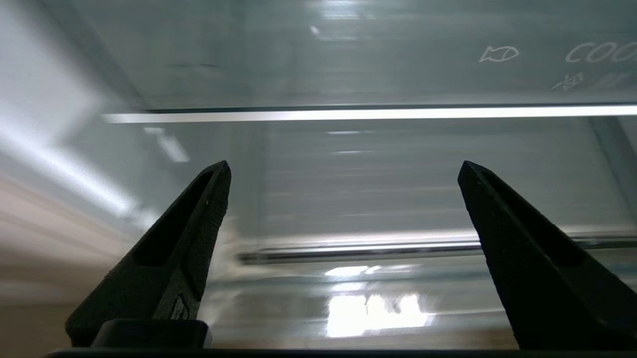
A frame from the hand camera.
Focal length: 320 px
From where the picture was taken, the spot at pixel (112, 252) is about 0.430 m away.
